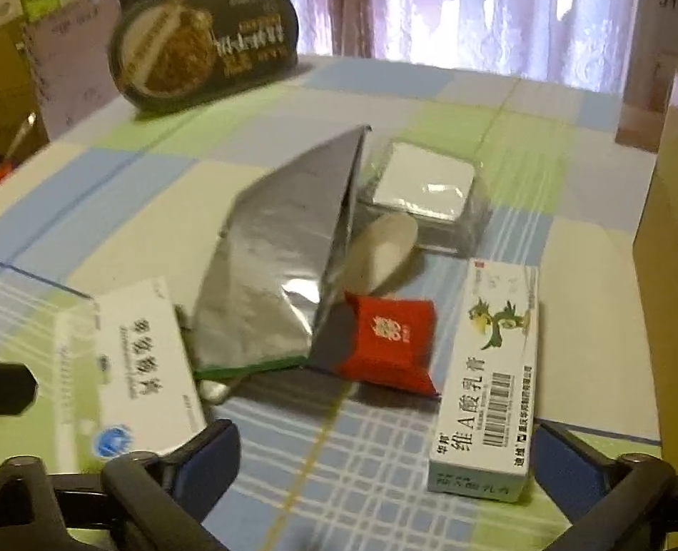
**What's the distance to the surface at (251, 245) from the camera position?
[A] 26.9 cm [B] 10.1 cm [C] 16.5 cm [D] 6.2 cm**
[A] 26.9 cm

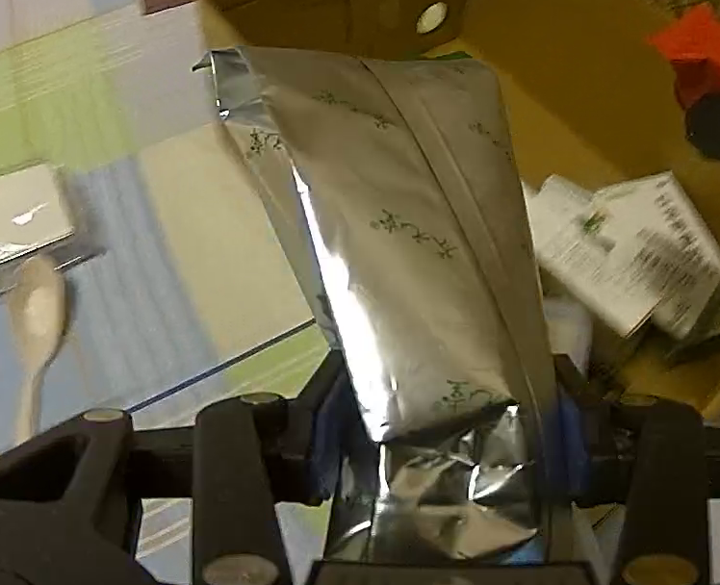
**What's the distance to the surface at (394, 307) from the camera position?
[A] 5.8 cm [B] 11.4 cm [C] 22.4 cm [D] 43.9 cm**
[B] 11.4 cm

